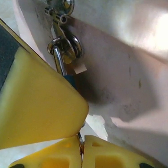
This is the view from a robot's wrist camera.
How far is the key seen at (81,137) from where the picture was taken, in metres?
~0.087 metres.
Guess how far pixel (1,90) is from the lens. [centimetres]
~5.3 centimetres.
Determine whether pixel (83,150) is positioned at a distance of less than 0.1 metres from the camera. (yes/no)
Yes.
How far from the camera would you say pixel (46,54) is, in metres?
~0.131 metres.
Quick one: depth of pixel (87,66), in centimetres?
~8.5 centimetres.
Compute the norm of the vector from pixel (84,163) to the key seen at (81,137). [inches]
~0.9 inches.
